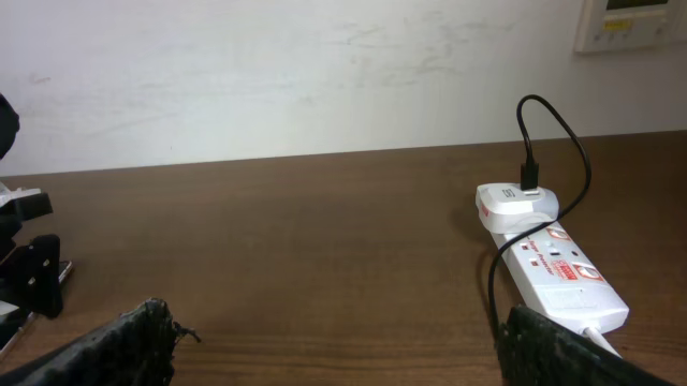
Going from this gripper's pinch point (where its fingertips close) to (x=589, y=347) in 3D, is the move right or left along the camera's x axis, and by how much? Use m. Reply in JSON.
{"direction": "right", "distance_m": 0.049}

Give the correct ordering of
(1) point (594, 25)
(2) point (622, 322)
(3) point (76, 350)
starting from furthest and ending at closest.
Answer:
(1) point (594, 25), (2) point (622, 322), (3) point (76, 350)

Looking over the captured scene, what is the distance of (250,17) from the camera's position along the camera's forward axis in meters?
0.528

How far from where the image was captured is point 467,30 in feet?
1.718

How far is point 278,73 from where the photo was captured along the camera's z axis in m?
0.566

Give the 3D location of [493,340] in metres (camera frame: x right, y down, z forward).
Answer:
(0.120, 0.117, 0.272)

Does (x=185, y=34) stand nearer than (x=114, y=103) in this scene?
Yes

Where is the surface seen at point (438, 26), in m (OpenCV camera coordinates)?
(0.148, -0.250, 0.523)

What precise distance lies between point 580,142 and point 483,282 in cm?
40.2

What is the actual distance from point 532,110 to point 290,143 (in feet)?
1.376

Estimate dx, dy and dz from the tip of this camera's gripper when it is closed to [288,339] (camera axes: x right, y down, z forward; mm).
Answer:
(-43, 89, 196)

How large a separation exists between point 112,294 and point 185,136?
1.126 ft

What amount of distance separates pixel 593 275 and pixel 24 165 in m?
0.920

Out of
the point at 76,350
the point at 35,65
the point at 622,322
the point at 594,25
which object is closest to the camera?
the point at 76,350

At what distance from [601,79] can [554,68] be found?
82mm

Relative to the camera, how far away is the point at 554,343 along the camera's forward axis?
0.240 feet

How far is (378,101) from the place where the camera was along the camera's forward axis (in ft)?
1.911

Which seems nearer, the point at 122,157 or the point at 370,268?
the point at 370,268

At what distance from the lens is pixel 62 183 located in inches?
24.67

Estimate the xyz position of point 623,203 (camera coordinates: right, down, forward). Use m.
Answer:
(0.343, 0.014, 0.418)

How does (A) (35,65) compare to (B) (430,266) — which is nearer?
(B) (430,266)

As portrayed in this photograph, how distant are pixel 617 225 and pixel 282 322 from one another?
1.227ft

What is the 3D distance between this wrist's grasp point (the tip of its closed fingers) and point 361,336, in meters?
0.210

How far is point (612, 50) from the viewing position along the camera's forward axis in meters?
0.526

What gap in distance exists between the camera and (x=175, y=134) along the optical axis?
62.6cm

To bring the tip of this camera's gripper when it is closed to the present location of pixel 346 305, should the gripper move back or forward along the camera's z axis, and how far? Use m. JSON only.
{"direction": "forward", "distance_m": 0.224}

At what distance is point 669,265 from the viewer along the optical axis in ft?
1.065
